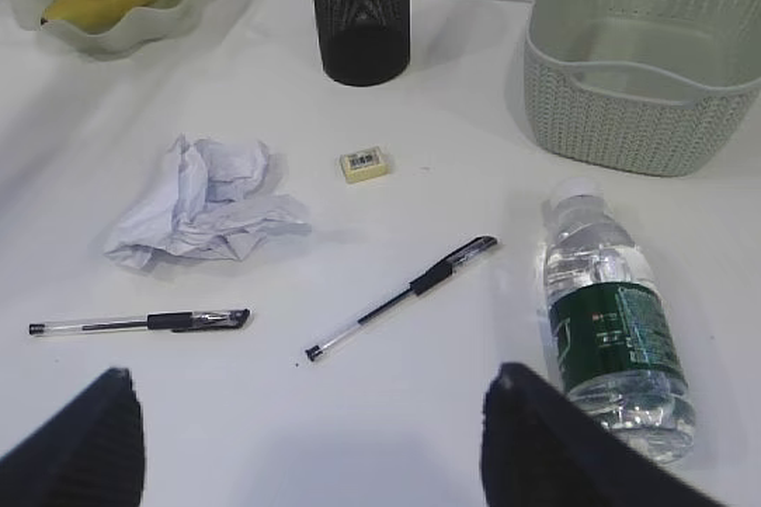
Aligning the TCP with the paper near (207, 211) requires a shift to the left.
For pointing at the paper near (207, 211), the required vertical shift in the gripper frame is down.
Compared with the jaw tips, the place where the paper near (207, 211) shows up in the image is higher.
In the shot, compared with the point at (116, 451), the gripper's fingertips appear higher.
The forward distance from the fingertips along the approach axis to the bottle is 185 millimeters.
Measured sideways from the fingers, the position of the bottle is 158 millimeters right.
